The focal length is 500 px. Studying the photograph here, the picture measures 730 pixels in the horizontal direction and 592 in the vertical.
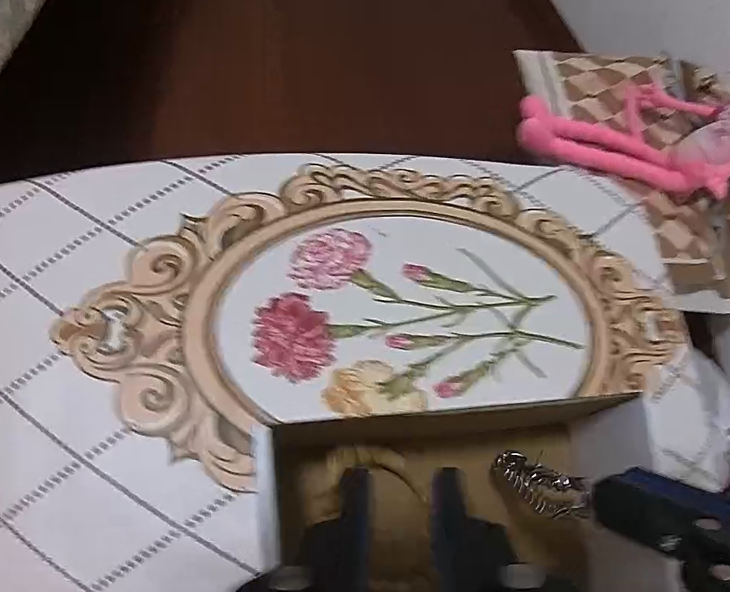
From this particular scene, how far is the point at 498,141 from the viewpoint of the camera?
0.967 meters

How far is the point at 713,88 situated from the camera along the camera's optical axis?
2.188 ft

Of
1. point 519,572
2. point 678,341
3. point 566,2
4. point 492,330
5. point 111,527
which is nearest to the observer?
point 519,572

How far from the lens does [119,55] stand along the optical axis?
899 millimetres

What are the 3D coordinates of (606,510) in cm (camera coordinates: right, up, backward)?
(8.1, -7.0, -14.0)

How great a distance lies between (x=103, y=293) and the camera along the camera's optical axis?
249 mm

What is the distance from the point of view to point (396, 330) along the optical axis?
270 millimetres

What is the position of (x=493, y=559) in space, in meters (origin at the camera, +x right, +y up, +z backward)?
(0.024, -0.049, -0.081)

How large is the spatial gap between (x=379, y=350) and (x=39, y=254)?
211mm

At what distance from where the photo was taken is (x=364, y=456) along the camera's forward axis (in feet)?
0.773

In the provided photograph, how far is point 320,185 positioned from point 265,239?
0.051m

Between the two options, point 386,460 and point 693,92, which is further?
point 693,92

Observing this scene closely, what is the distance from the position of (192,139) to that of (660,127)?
0.840m

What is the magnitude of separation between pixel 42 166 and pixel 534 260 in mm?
876

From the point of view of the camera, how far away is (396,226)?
297 mm

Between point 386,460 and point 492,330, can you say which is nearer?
point 386,460

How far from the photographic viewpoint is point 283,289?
0.879 feet

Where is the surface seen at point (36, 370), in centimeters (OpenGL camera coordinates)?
(-17.9, -3.5, -22.4)

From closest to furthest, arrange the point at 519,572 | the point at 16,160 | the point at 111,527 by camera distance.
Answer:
the point at 519,572, the point at 111,527, the point at 16,160

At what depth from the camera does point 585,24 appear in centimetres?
103.0

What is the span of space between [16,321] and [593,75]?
88.9 cm

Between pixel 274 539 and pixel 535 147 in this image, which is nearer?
pixel 274 539

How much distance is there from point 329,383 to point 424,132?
0.786 meters
